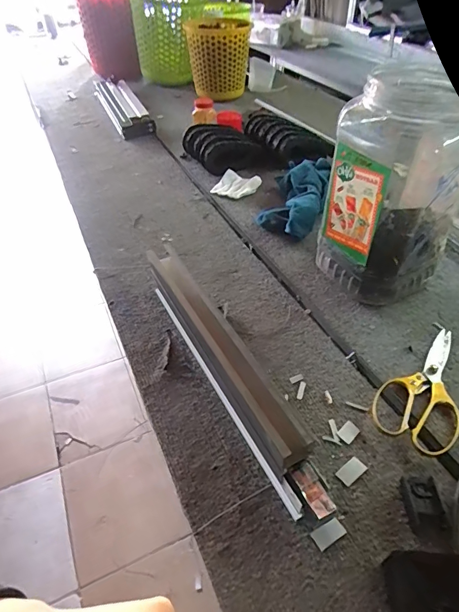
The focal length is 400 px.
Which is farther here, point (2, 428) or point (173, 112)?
point (2, 428)

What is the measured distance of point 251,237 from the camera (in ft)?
2.31

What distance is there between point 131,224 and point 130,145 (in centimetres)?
37.8

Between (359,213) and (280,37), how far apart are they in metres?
1.92

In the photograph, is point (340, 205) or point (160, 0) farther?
point (160, 0)

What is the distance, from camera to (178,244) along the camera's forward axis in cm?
70.1

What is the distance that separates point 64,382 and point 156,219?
1201 mm

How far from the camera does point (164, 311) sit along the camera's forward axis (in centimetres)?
58.5

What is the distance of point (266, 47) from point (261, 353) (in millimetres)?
2015

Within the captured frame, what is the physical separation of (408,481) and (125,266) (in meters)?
0.49

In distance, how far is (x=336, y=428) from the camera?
1.461 ft

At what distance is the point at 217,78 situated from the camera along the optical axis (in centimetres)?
116.2

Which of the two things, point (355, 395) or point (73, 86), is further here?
point (73, 86)

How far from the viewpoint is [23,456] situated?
147.6cm

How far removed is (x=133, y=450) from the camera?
148.5 cm

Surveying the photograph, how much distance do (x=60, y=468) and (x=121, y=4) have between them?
1.57 m

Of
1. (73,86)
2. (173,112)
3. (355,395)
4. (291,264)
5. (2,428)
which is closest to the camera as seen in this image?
(355,395)

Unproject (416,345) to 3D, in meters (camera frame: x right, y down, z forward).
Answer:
(0.243, 0.052, 0.524)

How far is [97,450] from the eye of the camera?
4.900ft

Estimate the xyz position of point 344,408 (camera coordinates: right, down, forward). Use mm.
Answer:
(132, 117, 464)

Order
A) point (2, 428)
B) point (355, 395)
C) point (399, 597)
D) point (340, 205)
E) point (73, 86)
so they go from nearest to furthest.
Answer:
point (399, 597) → point (355, 395) → point (340, 205) → point (73, 86) → point (2, 428)

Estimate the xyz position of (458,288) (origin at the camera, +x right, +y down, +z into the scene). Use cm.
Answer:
(34.6, -2.7, 61.0)

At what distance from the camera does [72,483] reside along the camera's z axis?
4.726 ft
